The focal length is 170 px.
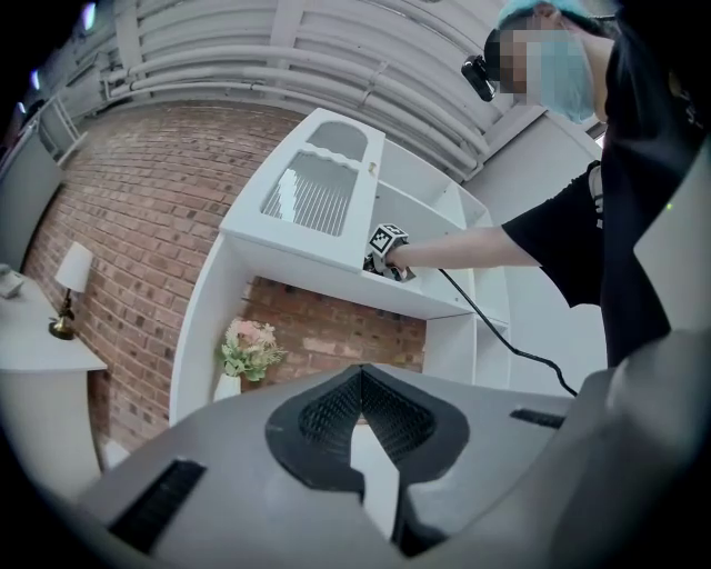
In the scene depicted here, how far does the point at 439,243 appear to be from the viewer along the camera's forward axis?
0.357 m

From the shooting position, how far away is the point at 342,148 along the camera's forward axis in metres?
0.455

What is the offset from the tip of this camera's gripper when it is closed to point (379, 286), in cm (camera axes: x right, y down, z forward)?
(4.5, -4.4, 29.6)

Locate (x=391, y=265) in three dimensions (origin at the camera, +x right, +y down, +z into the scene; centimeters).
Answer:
(8.9, -4.6, 43.2)

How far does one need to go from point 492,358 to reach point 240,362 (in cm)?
90.6

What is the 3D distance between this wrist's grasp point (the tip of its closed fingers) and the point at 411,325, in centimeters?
69.9

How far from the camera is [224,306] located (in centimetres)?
35.4

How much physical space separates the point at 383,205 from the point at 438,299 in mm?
371

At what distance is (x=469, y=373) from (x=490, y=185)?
1581mm

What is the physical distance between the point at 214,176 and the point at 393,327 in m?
1.126

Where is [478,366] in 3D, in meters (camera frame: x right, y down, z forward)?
(0.554, 0.385, 0.626)

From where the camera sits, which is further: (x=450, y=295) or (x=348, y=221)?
(x=450, y=295)

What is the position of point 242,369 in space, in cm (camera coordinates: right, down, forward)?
(-27.6, 21.0, 33.2)

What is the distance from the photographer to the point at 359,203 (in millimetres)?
395

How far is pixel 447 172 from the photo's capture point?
1.276 m

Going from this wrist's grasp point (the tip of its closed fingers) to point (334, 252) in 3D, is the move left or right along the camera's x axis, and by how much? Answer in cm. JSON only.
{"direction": "left", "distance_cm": 5.4}

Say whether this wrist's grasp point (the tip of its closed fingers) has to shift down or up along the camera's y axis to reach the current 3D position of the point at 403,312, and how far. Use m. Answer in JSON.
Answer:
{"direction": "down", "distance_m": 0.065}

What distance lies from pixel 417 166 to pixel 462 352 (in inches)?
31.81

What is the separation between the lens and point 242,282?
0.449 metres

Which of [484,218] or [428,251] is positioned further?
[484,218]

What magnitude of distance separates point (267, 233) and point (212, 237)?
19.11 inches

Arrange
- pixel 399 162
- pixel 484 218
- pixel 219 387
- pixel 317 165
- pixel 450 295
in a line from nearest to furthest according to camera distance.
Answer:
pixel 219 387 → pixel 317 165 → pixel 450 295 → pixel 399 162 → pixel 484 218

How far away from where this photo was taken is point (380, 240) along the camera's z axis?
1.385ft

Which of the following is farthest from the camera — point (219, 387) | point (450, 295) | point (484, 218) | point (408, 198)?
point (484, 218)

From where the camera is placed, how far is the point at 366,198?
40.8 cm

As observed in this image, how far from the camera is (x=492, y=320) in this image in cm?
51.5
